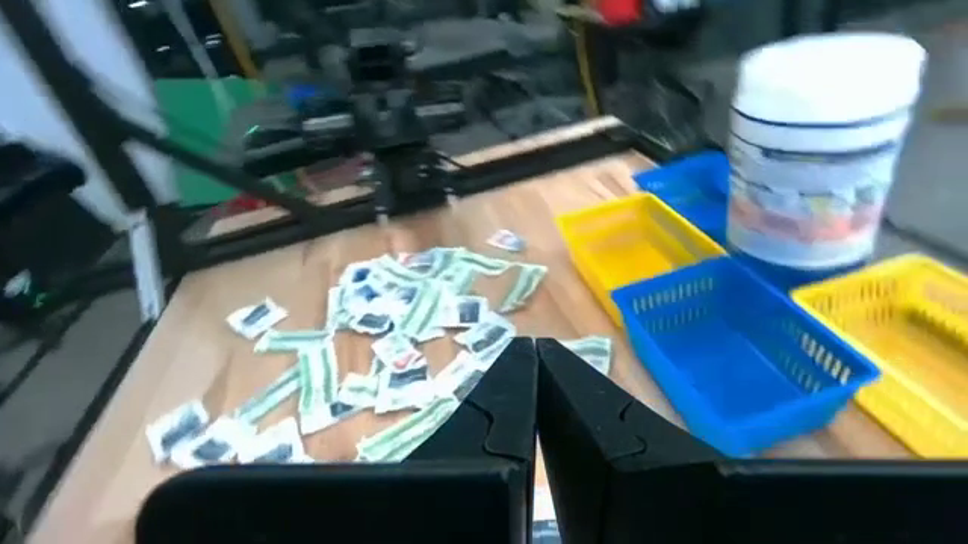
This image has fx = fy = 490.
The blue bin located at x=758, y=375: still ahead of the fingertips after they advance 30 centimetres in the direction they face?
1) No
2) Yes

1) No

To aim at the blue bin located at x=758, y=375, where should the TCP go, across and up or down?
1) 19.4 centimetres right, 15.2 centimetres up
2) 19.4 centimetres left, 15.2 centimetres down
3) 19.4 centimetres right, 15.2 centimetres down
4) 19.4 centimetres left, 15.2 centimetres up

3) 19.4 centimetres right, 15.2 centimetres down

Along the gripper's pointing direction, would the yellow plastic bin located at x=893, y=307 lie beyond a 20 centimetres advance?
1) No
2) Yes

2) Yes

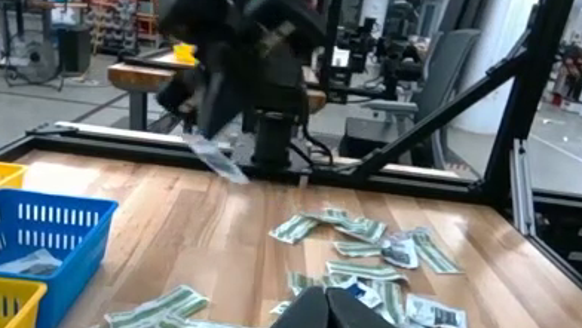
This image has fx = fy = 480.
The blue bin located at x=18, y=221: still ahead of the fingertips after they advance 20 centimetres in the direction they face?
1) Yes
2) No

1) Yes

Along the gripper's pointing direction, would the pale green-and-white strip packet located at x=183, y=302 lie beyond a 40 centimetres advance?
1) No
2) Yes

1) No

